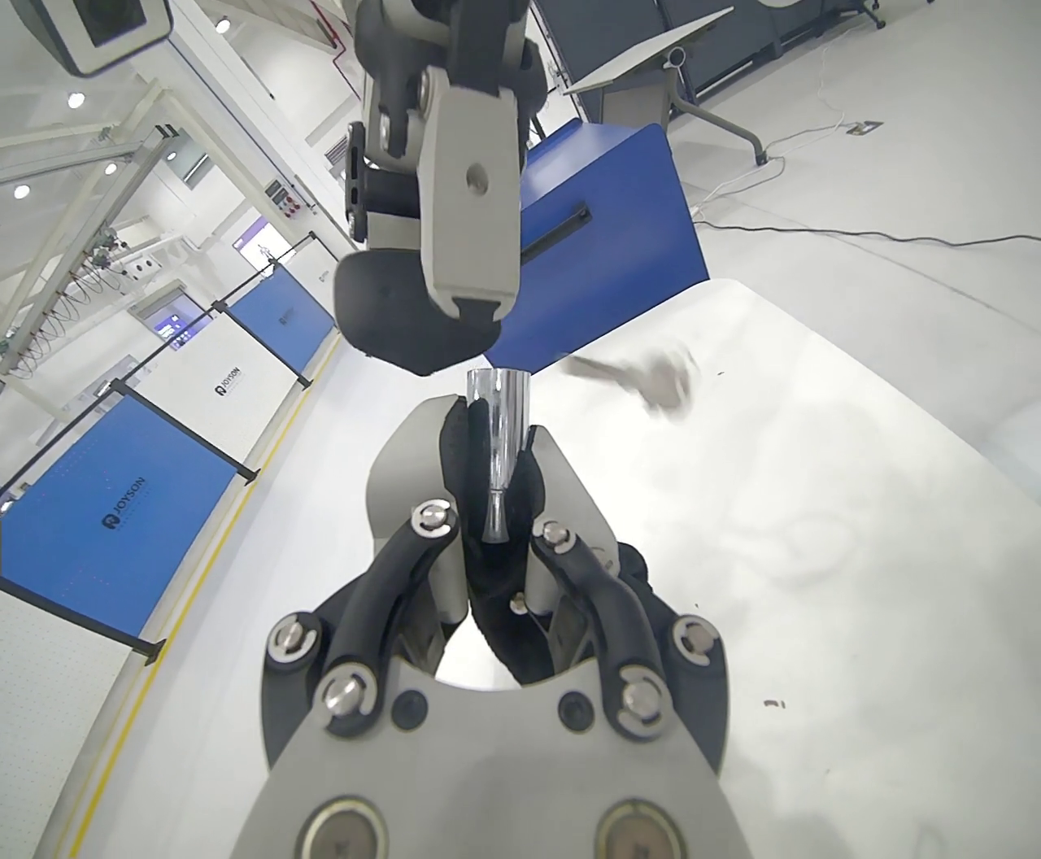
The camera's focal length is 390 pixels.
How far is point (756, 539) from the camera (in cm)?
30.7
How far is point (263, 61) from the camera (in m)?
4.871
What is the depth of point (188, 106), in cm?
386.1
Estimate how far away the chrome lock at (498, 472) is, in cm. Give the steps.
Real size ≈ 5.0 cm
Edge pixels: (498, 368), (498, 542)
Size in the image = 542 − 368 = 174 px
Depth = focal length × real size ÷ size in the image = 390 × 5.0 ÷ 174 = 11.2 cm
